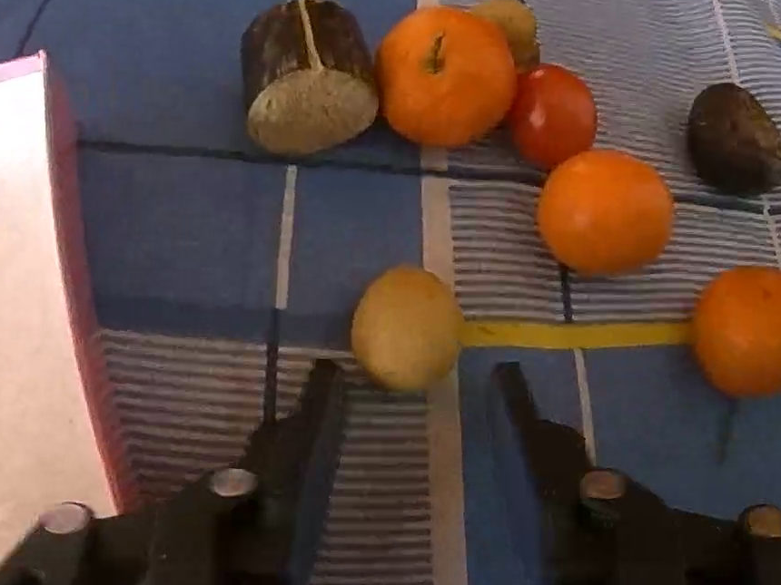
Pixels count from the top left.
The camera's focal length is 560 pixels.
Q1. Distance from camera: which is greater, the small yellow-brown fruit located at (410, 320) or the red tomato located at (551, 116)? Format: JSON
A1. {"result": "red tomato"}

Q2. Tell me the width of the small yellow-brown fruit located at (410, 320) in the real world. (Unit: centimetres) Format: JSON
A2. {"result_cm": 2.4}

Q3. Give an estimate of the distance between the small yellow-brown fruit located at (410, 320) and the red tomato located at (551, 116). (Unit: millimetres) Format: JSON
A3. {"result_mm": 70}

